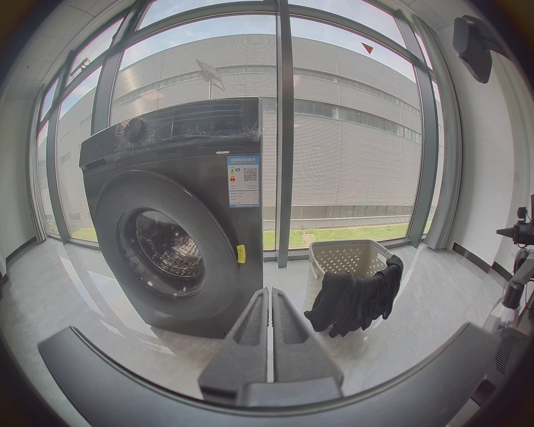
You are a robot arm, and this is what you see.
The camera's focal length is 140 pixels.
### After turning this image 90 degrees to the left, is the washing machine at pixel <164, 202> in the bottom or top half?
bottom

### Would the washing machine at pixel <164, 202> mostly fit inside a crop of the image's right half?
no

